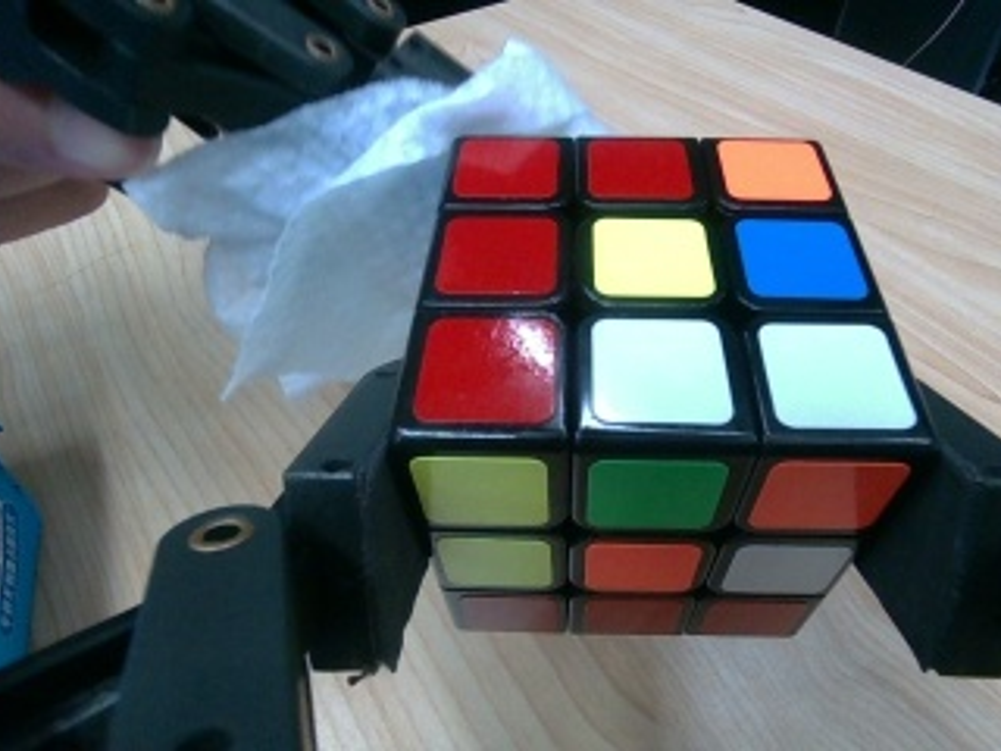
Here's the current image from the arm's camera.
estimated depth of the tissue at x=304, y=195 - 10.9 cm
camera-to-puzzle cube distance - 6.1 cm
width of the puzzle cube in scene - 4.9 cm
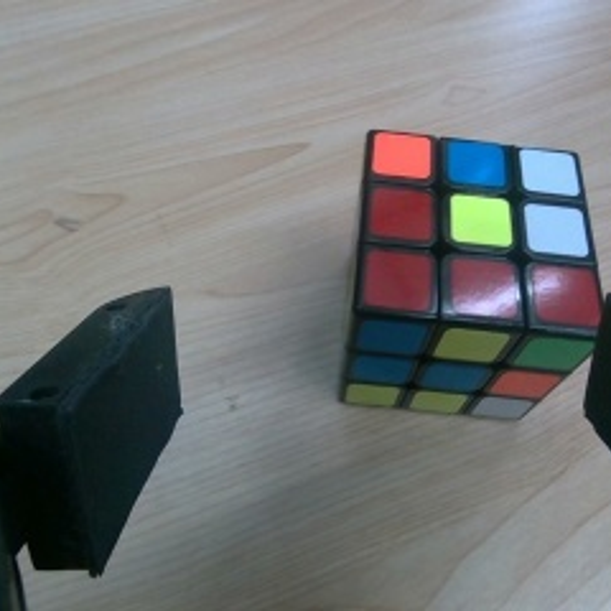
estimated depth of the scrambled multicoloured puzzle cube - 12.1 cm
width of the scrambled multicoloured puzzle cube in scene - 5.6 cm
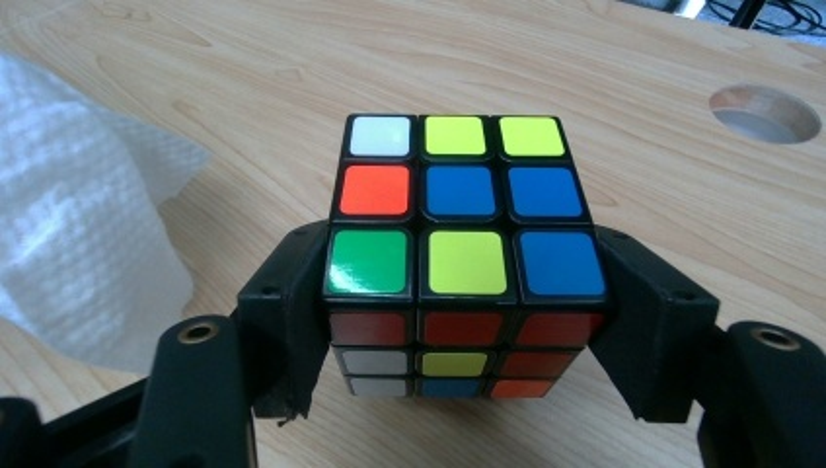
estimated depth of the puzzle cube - 7.0 cm
